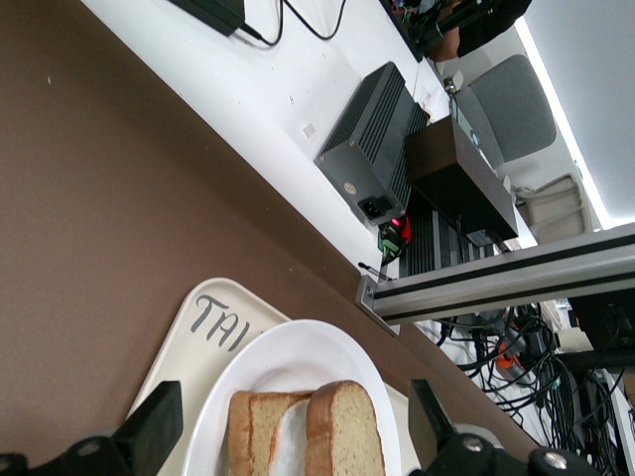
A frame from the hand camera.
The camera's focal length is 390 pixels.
What distance lies between the plate at 301,354 and the tips of the gripper? about 162 millimeters
